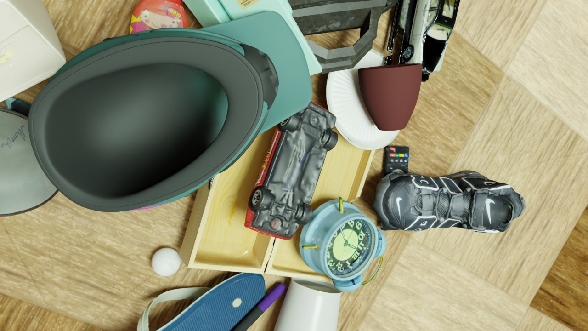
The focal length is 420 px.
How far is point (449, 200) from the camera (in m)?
0.603
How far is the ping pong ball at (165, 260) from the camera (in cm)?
60.2
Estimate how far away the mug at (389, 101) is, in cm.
61.3
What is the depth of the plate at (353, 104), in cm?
63.9
